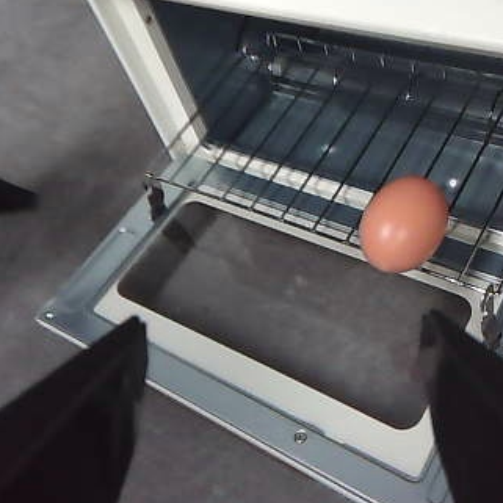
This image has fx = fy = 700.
Moving the rack seen at (306, 123) over to the egg seen at (403, 223) requires a horizontal shift in the frame to the right.
Judged by distance to the camera, the rack seen at (306, 123) versus the egg seen at (403, 223) is farther.
The egg seen at (403, 223) is the target; the vertical direction the rack seen at (306, 123) needs to travel in the image is down.
